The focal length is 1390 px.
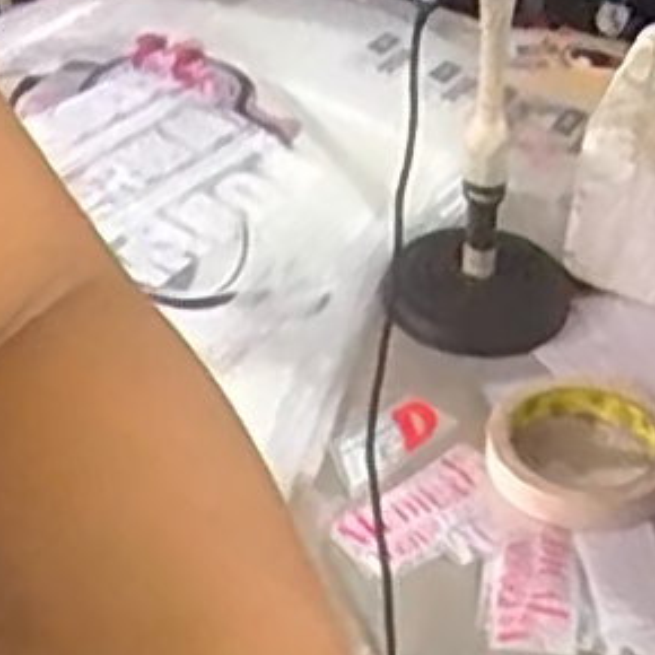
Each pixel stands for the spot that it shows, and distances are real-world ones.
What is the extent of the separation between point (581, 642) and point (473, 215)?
0.281m

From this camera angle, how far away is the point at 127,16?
1.132m

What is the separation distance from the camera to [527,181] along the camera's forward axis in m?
0.945

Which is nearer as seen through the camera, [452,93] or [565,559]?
[565,559]

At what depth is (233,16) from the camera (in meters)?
1.121

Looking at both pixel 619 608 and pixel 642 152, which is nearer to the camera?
pixel 619 608

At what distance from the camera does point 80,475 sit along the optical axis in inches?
11.20

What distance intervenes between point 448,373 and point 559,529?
12.8 cm

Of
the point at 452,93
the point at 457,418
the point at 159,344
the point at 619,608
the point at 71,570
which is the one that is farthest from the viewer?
the point at 452,93

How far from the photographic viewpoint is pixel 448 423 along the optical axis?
0.762 metres

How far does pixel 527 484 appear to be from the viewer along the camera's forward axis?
0.713 metres

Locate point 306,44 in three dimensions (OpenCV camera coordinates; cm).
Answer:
(-1.7, -22.2, 107.8)

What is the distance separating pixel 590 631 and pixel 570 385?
6.23 inches

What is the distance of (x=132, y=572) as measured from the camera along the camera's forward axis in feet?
0.880

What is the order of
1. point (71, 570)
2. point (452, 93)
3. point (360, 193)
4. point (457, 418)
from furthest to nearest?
point (452, 93), point (360, 193), point (457, 418), point (71, 570)

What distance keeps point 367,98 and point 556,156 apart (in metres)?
0.153

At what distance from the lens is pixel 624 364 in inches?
32.20

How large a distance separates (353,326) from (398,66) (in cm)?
31.3

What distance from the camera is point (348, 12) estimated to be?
111.5 cm

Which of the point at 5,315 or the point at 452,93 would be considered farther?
the point at 452,93

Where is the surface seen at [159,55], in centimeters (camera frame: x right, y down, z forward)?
(-12.6, -20.4, 102.7)

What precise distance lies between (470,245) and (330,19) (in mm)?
348

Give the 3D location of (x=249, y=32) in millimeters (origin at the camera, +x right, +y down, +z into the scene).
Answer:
(-62, -236, 1100)
